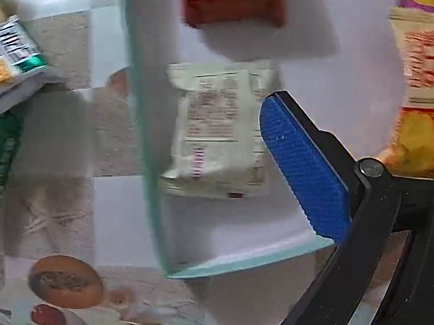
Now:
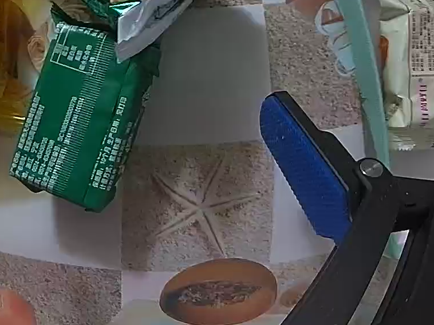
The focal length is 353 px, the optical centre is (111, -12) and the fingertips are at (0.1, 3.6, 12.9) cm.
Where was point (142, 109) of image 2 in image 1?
[8, 151]
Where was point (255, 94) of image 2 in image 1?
[81, 147]
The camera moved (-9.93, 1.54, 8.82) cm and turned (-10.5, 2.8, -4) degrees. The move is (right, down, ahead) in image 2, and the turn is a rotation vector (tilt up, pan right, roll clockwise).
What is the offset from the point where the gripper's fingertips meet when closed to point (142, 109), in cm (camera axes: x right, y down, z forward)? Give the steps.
Match in image 1: (8, 151)
Lens distortion: too large to triangulate
Depth ~ 13.4 cm
Right of the camera ~ 1.2 cm
Down from the camera ~ 4.8 cm
From the fingertips = (right, down, depth) - fingertips = (1.2, 4.8, 13.4) - (0.1, 3.6, 12.9) = (1.1, 1.2, 0.5) cm
Between the fingers? maybe
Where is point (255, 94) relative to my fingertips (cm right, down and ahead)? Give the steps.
Match in image 1: (81, 147)
Lens distortion: too large to triangulate
Depth ~ 14.0 cm
Right of the camera ~ 6.3 cm
Down from the camera ~ 4.6 cm
From the fingertips = (right, down, depth) - fingertips = (6.3, 4.6, 14.0) - (0.1, 3.6, 12.9) = (6.2, 1.0, 1.1) cm
Between the fingers? no
